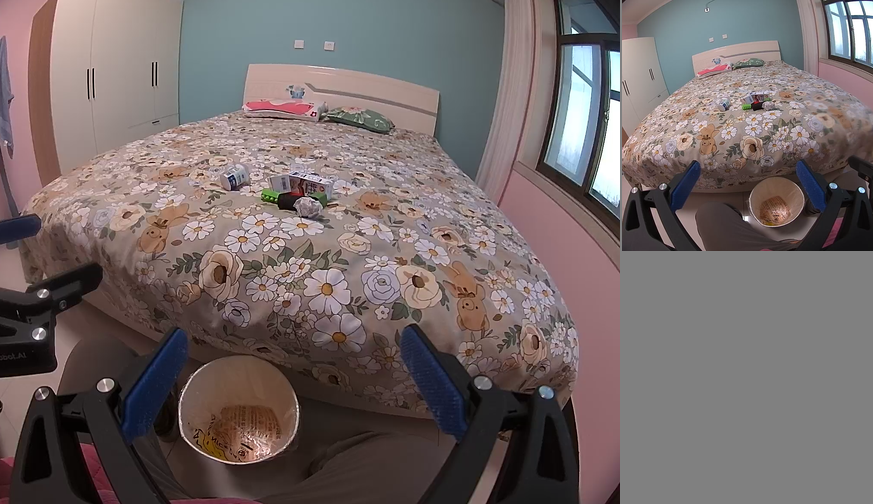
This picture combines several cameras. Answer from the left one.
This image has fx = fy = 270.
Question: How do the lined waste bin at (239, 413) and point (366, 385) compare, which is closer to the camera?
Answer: Should be point (366, 385).

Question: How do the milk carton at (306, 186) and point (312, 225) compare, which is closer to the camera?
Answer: Should be point (312, 225).

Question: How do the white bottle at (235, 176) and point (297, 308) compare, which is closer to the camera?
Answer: Should be point (297, 308).

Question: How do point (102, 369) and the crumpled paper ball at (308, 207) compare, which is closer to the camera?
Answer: Should be point (102, 369).

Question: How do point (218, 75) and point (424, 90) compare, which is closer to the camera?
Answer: Should be point (424, 90).

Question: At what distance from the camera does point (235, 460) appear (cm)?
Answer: 49.3 cm or so.

